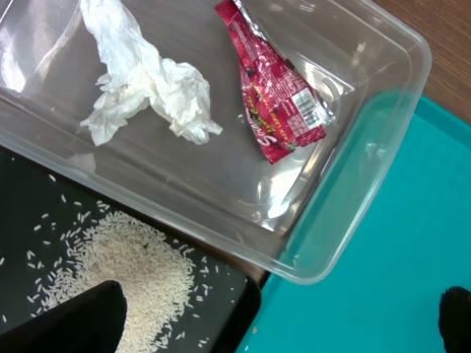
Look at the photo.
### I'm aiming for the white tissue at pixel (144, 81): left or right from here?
Left.

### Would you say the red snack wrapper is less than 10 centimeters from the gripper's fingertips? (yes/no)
No.

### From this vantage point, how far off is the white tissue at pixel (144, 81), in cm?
Around 24.2 centimeters.

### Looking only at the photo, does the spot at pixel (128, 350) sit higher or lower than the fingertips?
Lower.

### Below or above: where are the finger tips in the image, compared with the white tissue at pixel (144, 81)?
Below.

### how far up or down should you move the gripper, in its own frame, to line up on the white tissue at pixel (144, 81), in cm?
Up by 3.3 centimeters.

